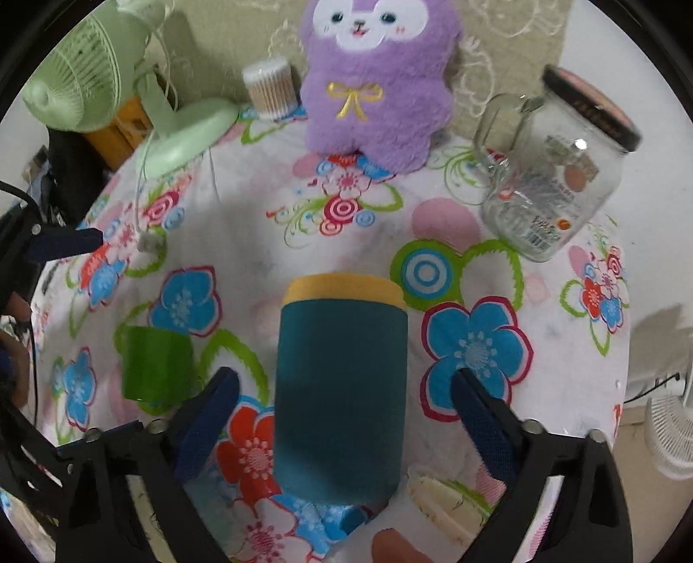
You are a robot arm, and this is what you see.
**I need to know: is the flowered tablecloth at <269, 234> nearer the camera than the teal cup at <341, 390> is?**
No

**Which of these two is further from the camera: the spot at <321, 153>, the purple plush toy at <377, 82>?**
My answer is the spot at <321, 153>.

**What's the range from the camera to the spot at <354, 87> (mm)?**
It's 152 mm away.

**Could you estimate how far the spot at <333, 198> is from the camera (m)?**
That's 0.209 m.

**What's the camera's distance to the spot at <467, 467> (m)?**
Somewhere near 0.128 m.

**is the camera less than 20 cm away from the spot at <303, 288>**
Yes

